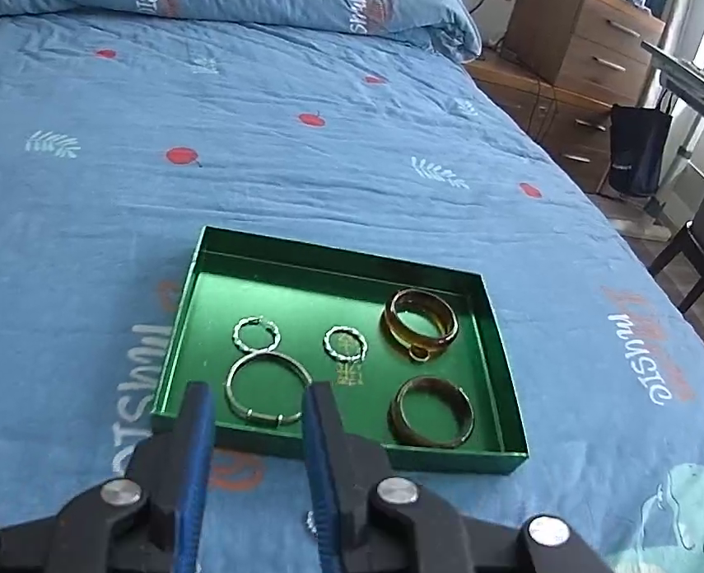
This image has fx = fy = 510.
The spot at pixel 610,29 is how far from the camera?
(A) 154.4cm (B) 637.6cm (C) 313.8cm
A
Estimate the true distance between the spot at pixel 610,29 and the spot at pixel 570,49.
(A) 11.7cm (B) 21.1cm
B
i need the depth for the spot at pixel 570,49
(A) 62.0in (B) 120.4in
A
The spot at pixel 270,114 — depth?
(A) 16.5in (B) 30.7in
B
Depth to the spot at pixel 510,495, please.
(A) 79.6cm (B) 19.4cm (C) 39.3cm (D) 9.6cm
C
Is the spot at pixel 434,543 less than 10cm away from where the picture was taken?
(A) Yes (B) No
A
